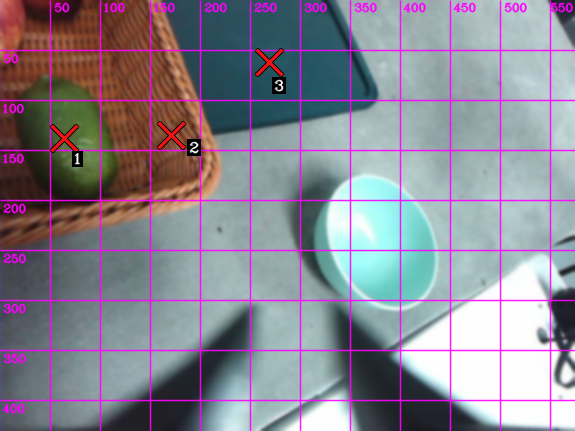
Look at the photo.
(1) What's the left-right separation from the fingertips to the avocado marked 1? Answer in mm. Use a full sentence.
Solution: The lateral offset of the avocado marked 1 from the gripper fingertips is 139 mm left.
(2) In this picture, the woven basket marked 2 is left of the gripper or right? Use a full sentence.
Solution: In this image, the woven basket marked 2 sits on the gripper's left.
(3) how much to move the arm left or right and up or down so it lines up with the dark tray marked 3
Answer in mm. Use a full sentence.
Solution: The end effector points straight at the dark tray marked 3 after shifting 27 mm left and 72 mm up.
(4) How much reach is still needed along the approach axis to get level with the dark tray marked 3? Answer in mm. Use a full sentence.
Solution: Depth-wise, along the approach, the dark tray marked 3 lies in front of the fingers by 343 mm.
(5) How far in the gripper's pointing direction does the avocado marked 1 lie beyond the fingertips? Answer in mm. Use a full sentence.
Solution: The forward distance from the fingertips along the approach axis to the avocado marked 1 is 142 mm.
